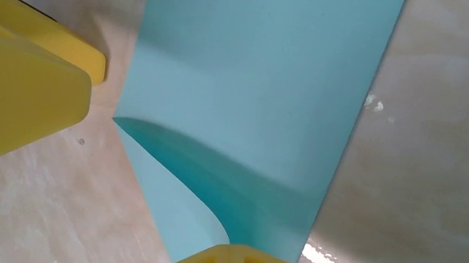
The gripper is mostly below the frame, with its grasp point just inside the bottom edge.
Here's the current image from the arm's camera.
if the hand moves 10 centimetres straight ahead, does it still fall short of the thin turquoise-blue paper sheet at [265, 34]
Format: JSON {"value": false}
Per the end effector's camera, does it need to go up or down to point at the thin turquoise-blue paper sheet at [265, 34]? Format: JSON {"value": "up"}
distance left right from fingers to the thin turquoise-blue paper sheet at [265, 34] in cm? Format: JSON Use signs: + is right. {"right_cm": 1}
